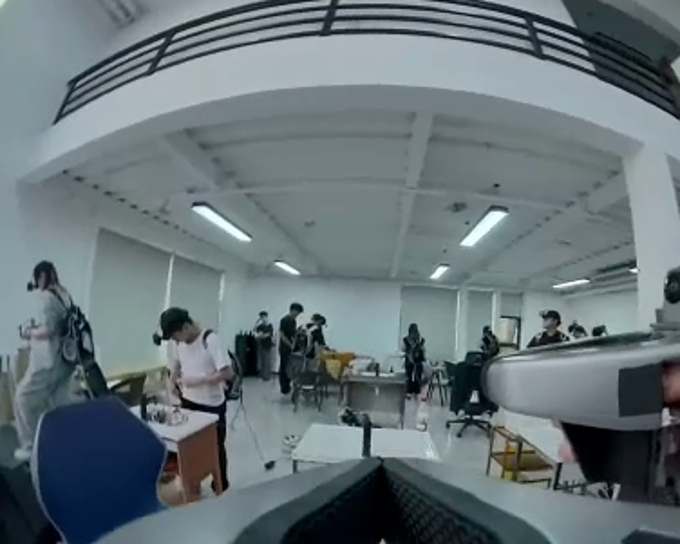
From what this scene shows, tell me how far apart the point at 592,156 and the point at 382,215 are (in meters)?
2.39

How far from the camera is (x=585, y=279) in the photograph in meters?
3.56

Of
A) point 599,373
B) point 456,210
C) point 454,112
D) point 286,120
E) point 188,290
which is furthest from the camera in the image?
point 188,290

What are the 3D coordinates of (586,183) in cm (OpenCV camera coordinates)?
(229.4, -97.2, 199.8)

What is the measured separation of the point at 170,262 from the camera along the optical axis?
4.42 m

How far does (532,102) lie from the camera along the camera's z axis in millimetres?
1213

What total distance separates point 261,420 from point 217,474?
201.3 centimetres

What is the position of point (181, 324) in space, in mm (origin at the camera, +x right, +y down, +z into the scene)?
(-1034, 306, 1653)

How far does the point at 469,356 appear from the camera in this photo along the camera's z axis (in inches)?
116.13

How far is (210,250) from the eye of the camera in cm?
510.4

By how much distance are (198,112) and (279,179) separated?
132.1 cm

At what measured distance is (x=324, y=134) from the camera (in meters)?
2.17

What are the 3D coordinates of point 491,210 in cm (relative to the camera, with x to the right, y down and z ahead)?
(141.7, -63.6, 239.0)

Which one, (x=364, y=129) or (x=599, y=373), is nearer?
(x=599, y=373)

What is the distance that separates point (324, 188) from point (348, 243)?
176.8 cm

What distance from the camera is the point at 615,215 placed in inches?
88.66

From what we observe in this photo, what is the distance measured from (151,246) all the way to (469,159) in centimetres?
448.1

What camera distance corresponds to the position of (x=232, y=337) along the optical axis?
4904 mm

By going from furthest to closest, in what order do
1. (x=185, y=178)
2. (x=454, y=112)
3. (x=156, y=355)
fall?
(x=156, y=355)
(x=185, y=178)
(x=454, y=112)

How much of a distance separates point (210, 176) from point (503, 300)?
4545 mm

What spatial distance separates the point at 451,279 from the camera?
14.502 feet

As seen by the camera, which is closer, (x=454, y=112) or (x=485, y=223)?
(x=454, y=112)

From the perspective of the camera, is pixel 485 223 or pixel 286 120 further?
pixel 485 223
